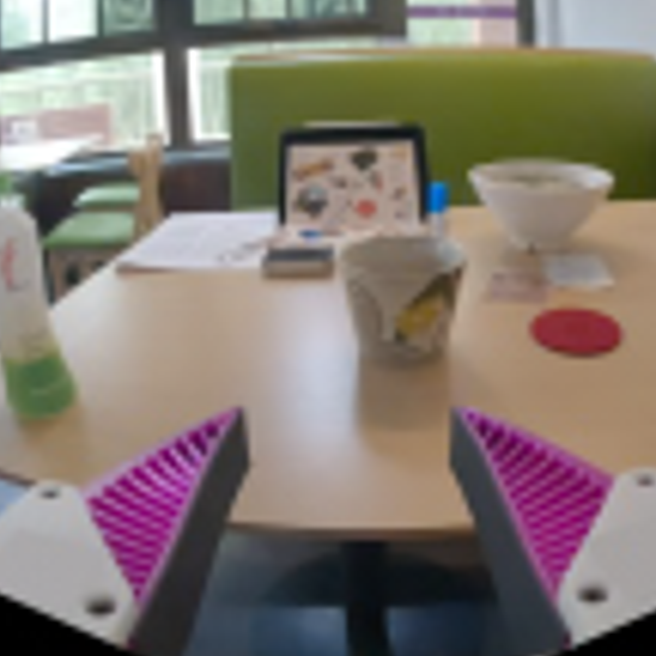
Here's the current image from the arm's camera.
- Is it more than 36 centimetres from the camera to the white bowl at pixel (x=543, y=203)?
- yes
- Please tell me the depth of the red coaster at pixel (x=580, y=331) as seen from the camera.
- 43.6 centimetres
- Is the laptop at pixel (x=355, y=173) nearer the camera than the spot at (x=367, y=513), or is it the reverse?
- the spot at (x=367, y=513)
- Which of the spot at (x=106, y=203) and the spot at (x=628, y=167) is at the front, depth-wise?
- the spot at (x=628, y=167)
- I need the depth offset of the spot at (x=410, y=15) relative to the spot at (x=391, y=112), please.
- 155.6 centimetres
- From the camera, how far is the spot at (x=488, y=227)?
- 74.7 centimetres
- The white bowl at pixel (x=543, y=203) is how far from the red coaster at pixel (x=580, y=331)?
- 21.1 centimetres
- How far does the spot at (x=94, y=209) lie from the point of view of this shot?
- 231.2 centimetres
